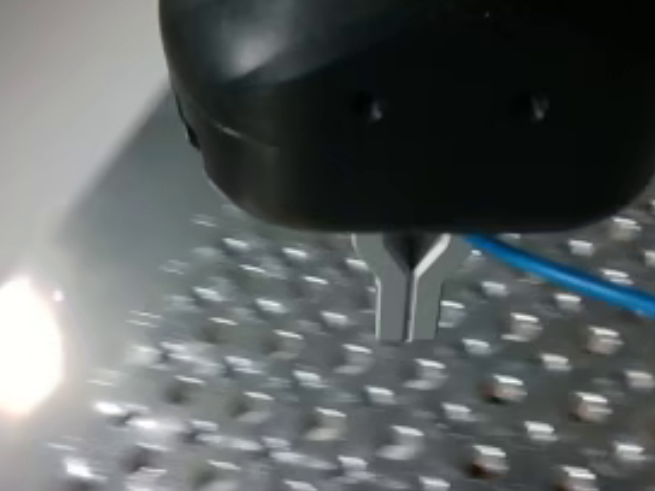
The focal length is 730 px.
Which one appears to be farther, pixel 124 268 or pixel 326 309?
pixel 124 268

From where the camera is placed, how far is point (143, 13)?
337mm

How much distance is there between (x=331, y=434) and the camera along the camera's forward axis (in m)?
0.179

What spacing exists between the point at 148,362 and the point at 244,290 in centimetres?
3.4

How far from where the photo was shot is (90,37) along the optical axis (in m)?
0.332

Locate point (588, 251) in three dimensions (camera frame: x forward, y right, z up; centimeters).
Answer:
(20.5, 7.4, -0.2)

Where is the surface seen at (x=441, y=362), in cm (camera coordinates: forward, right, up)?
(18.8, 3.0, -3.0)

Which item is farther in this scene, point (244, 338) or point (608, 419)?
point (244, 338)

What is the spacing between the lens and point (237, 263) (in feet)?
0.727

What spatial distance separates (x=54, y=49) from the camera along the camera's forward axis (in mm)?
330

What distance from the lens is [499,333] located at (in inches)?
7.53

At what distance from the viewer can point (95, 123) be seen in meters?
0.287

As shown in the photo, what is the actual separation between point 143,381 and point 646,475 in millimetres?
128

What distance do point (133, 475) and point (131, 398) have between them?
23 mm

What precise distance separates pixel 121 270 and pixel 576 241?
136 millimetres

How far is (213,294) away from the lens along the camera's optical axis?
215mm

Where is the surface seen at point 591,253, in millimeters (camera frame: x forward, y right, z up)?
(204, 74, -2)

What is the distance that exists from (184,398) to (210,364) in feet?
0.038

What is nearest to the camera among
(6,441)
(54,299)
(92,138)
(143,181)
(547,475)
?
(547,475)

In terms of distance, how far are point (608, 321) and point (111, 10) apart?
266 mm

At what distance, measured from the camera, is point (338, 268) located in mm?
215

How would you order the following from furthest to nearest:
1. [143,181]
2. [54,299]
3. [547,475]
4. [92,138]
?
[92,138]
[143,181]
[54,299]
[547,475]

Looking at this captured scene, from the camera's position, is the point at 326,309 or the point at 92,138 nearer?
the point at 326,309
